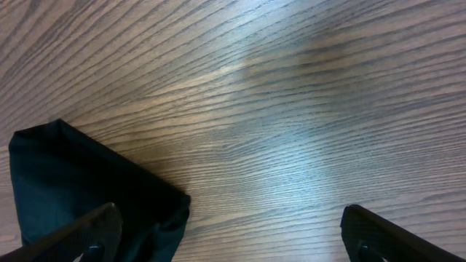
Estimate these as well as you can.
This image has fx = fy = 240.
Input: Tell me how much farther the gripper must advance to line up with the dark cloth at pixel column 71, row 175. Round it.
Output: 15 cm
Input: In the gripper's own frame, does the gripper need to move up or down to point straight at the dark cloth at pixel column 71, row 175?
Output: Down
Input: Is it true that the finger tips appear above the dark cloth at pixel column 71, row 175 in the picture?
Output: No
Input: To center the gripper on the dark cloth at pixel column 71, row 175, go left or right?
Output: Left
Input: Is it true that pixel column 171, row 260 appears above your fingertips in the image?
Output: No
